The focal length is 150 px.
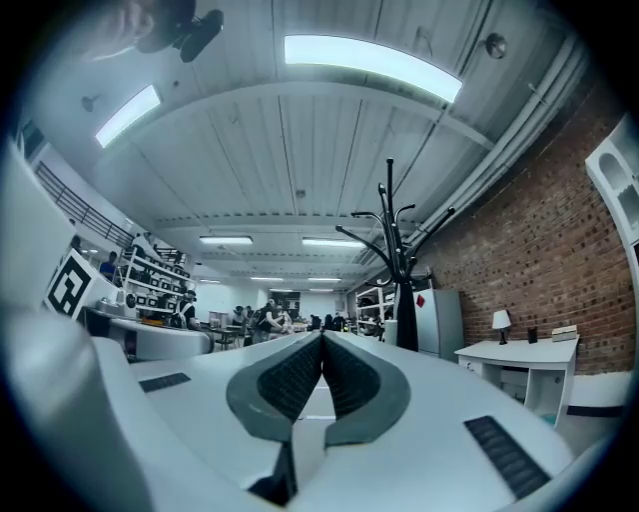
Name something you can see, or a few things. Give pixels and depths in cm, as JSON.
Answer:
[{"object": "coat stand", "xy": [394, 260], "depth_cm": 43.9}]

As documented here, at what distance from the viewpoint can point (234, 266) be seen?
14.868 ft

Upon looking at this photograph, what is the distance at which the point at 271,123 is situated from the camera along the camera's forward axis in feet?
3.79

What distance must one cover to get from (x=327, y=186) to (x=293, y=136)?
82.6 cm

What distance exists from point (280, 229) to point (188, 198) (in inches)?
69.74

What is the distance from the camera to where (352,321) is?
16.256ft

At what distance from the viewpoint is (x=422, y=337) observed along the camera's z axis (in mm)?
1775

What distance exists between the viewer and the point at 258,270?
4.71m

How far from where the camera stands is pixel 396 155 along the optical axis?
4.781 ft

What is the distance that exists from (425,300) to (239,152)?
3045 mm

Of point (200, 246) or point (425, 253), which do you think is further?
point (200, 246)

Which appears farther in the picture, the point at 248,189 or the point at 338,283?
the point at 338,283

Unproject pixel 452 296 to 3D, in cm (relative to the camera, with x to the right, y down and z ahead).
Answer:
(182.6, 56.0, 171.0)

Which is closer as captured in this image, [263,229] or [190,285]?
[263,229]

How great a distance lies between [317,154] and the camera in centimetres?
152.3

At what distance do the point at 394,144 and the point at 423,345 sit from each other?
102.10 inches

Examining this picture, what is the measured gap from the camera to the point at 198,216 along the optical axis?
2485 millimetres

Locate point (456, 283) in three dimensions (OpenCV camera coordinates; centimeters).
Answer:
(202.9, 40.6, 183.8)
